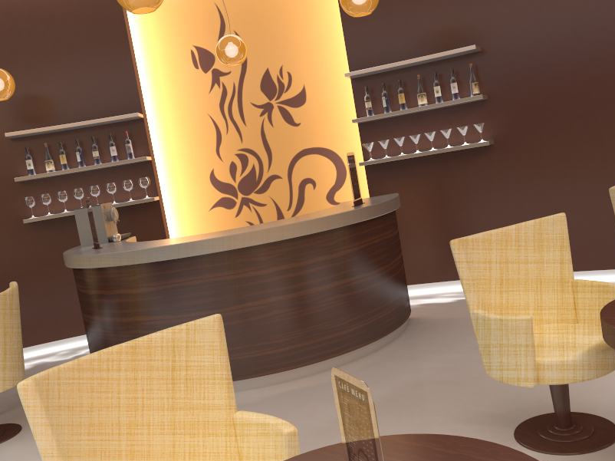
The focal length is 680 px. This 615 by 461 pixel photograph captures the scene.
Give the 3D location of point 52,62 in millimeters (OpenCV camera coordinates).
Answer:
(-2615, -1722, 6978)

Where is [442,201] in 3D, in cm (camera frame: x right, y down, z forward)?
(132, -29, 668)

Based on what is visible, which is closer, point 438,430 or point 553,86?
point 438,430

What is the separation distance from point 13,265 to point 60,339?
0.90 metres

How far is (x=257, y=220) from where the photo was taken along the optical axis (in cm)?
787

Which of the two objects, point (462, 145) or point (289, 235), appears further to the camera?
point (462, 145)

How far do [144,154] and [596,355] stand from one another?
530 cm

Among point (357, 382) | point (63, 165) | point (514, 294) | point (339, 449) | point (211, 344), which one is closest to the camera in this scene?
point (357, 382)

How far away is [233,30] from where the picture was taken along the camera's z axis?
7.65 metres

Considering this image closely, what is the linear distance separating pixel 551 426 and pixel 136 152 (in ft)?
17.0

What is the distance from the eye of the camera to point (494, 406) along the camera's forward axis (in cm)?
374

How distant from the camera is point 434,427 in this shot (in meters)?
3.59

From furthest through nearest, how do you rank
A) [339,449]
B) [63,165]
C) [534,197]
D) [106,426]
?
[63,165], [534,197], [106,426], [339,449]

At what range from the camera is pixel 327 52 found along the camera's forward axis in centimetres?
753

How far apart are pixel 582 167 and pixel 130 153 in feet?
14.3

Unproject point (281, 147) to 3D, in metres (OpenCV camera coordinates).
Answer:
(-0.30, -0.94, 7.73)

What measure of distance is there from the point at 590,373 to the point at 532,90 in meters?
3.81

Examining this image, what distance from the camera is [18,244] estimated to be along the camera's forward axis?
23.0ft

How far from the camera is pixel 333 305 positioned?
486 cm

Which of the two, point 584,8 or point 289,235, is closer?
point 289,235

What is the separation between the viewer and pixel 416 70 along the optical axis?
6581 mm

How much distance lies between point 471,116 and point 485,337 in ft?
12.3

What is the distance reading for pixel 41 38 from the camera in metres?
6.94
